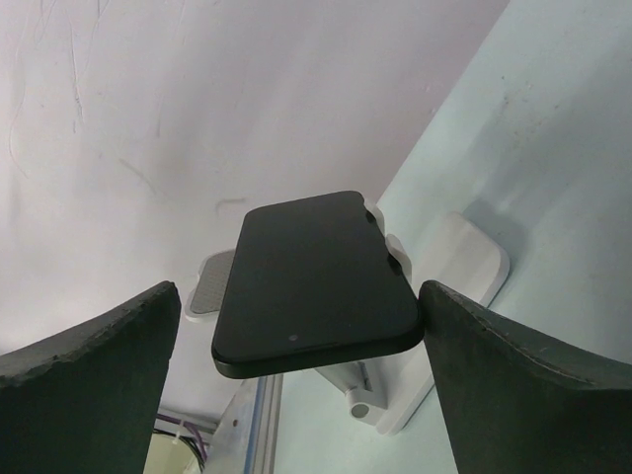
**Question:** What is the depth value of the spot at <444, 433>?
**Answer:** The spot at <444, 433> sits about 181 mm away.

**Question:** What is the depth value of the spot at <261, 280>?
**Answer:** The spot at <261, 280> sits about 162 mm away.

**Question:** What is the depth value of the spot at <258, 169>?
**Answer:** The spot at <258, 169> sits about 416 mm away.

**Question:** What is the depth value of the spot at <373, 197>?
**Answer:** The spot at <373, 197> sits about 421 mm away.

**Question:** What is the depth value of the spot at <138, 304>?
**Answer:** The spot at <138, 304> sits about 114 mm away.

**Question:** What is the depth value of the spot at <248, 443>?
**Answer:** The spot at <248, 443> sits about 454 mm away.

